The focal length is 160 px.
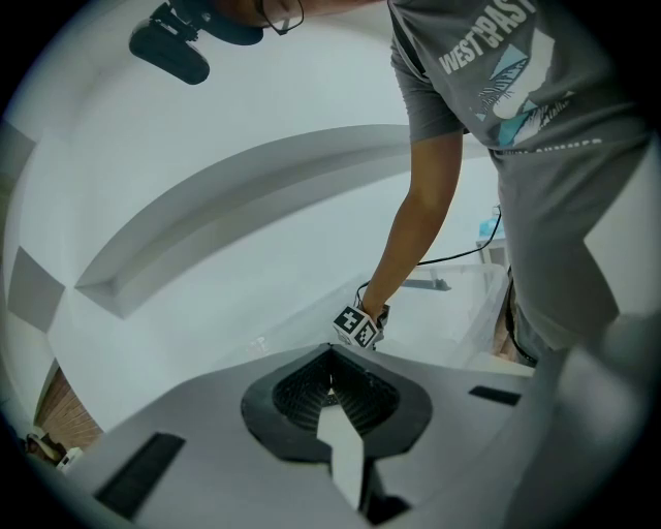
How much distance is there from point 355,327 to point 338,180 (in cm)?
49.5

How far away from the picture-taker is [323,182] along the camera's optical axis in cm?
51.3

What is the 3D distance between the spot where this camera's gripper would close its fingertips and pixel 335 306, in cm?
41.3

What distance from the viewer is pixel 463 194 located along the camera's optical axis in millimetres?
814

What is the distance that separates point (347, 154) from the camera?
545 millimetres

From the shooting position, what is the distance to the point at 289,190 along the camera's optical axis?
47.5 centimetres

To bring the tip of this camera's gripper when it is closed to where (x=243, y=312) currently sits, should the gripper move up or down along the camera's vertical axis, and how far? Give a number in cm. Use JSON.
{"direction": "down", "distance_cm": 9.1}

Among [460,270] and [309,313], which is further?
[309,313]

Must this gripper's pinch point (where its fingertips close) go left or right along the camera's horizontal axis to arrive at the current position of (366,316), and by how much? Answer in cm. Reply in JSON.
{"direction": "right", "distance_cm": 6.7}

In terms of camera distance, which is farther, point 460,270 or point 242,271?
point 242,271

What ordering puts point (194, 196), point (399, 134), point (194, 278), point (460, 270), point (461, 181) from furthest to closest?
point (461, 181) > point (399, 134) > point (194, 278) > point (194, 196) > point (460, 270)

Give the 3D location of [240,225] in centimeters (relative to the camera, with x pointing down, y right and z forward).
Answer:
(-12.0, -27.6, 42.8)

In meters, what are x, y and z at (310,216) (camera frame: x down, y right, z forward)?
(-0.160, -0.068, 0.497)

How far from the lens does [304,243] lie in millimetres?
490

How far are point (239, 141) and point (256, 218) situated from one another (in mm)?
223

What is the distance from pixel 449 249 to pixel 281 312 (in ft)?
2.855

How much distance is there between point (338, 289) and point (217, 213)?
459 mm

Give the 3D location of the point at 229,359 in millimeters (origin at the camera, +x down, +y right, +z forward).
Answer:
(301, -323, 402)

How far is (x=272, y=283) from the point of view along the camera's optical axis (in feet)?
1.499

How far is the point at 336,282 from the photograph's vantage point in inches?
20.51

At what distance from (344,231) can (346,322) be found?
1.054ft

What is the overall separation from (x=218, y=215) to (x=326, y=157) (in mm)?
428

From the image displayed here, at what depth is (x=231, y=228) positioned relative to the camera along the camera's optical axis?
0.420 meters

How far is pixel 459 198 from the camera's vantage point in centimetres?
79.0

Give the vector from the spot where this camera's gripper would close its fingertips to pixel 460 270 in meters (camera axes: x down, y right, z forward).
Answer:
(-0.044, 0.227, 0.127)

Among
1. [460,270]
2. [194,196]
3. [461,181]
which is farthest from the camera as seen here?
[461,181]

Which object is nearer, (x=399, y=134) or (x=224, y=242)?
(x=224, y=242)
